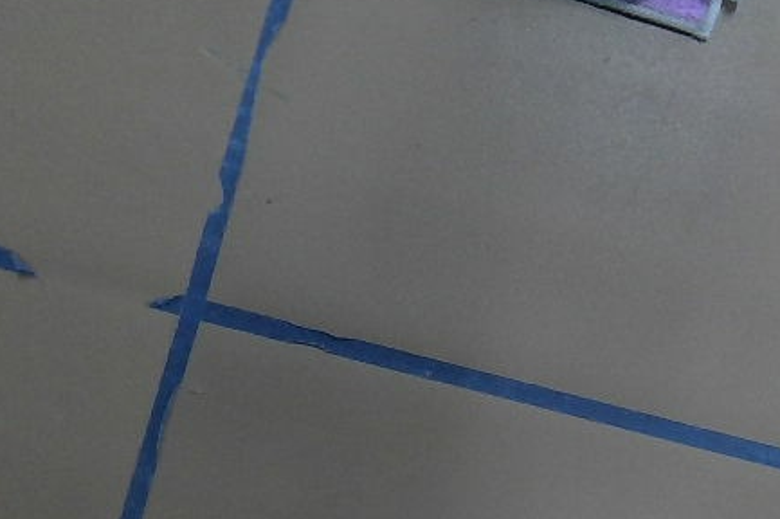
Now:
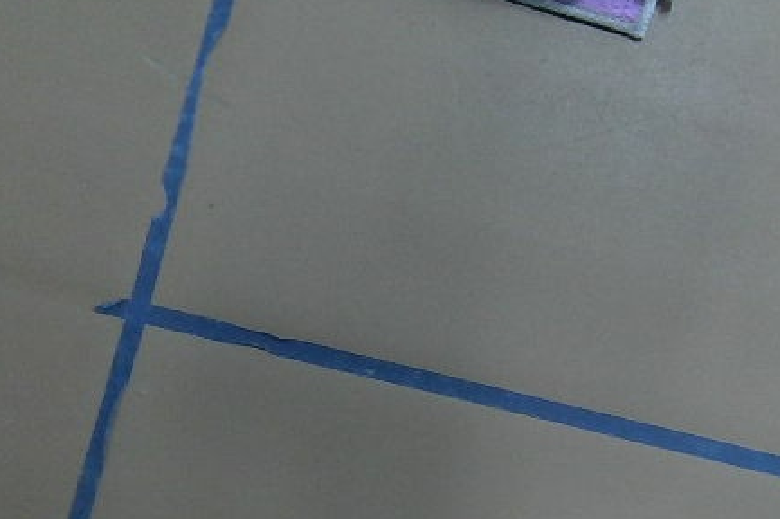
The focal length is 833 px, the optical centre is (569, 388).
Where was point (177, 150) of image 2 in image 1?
[234, 144]
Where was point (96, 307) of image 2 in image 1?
[151, 303]
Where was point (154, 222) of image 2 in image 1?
[210, 217]
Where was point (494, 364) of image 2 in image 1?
[552, 367]
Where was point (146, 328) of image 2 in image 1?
[202, 325]
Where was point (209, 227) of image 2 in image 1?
[267, 224]
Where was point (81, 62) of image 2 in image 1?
[139, 54]
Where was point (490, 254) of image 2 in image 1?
[550, 255]
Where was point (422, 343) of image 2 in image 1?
[480, 344]
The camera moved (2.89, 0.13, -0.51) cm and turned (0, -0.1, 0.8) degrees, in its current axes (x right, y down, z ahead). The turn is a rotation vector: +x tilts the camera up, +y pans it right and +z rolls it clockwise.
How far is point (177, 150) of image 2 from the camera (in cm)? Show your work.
Match in image 1: (234, 144)
Lens distortion: small
Without the rotation = (234, 144) rotated by (0, 0.1, -0.8) degrees = (232, 149)
Disparity in x = 232 − 177 = 55 px
Pixels from centre = 232 − 569 = -337 px
Depth = (focal length × move right − pixels from centre × move ahead) ÷ disparity = (833 × 2.89 − (-337) × (-0.51)) ÷ 55 = (2407.37 − 171.87) ÷ 55 = 2235.5 ÷ 55 = 40.6 cm
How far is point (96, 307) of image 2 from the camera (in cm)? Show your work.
Match in image 1: (151, 303)
Lens distortion: small
Without the rotation = (151, 303) rotated by (0, 0.1, -0.8) degrees = (152, 309)
Disparity in x = 152 − 96 = 56 px
Pixels from centre = 152 − 569 = -417 px
Depth = (focal length × move right − pixels from centre × move ahead) ÷ disparity = (833 × 2.89 − (-417) × (-0.51)) ÷ 56 = (2407.37 − 212.67) ÷ 56 = 2194.7 ÷ 56 = 39.2 cm
